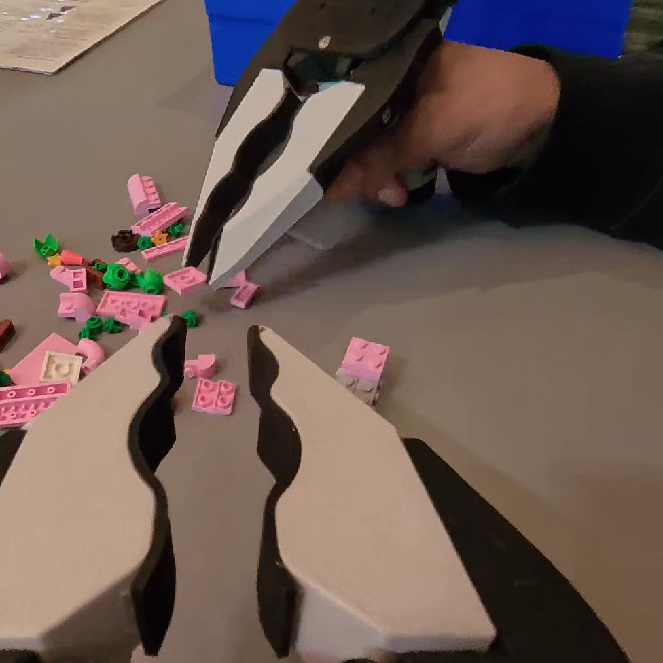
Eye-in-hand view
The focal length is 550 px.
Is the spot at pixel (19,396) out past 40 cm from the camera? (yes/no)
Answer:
No.
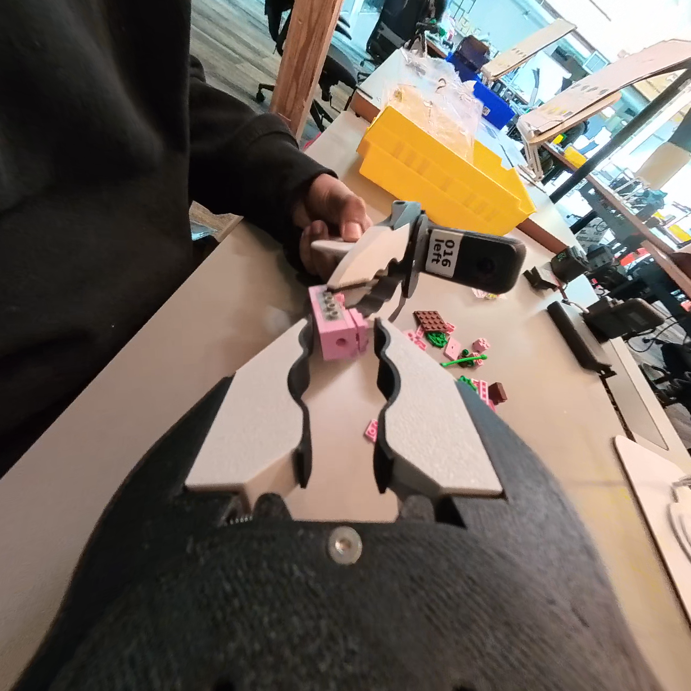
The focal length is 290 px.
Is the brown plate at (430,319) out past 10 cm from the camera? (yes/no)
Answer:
Yes.
